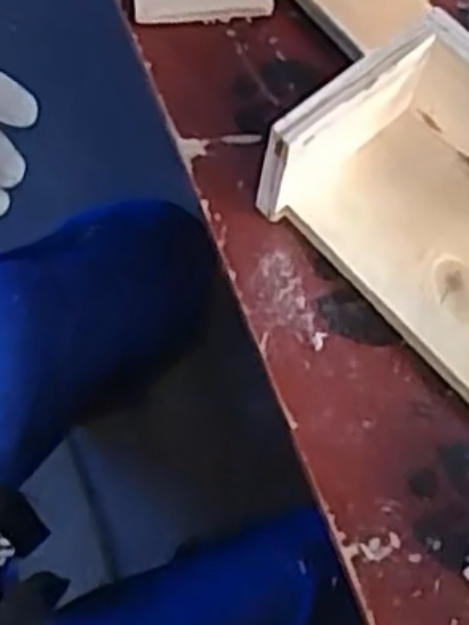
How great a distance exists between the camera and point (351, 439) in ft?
1.797

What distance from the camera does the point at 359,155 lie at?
1.935 feet

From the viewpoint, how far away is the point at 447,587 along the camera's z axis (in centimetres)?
52.2

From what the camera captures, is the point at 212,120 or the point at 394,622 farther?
the point at 212,120

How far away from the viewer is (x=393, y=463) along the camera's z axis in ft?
1.793

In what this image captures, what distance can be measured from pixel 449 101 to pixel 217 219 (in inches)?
5.95

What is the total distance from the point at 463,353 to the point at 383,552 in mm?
116

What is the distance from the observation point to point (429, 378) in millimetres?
560

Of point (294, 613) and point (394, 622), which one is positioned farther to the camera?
point (294, 613)

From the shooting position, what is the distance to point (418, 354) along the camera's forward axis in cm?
55.9

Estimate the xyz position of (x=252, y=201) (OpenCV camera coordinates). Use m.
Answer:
(0.011, -0.067, 0.591)

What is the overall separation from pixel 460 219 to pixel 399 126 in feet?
0.223

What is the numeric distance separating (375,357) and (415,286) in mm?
46

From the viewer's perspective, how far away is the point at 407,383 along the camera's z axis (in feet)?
1.835

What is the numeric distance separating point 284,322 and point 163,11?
8.55 inches

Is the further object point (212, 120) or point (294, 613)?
point (294, 613)

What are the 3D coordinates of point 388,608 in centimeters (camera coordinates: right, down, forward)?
(7.8, 14.9, 52.0)

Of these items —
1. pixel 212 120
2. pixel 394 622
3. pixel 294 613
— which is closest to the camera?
pixel 394 622

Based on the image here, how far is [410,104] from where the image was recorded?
1.921 ft

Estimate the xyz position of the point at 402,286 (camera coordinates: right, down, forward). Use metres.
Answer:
(0.095, -0.016, 0.561)

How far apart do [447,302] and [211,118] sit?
0.181 m

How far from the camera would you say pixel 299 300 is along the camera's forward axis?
569mm

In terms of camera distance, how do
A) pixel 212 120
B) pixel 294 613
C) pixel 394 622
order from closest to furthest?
pixel 394 622, pixel 212 120, pixel 294 613
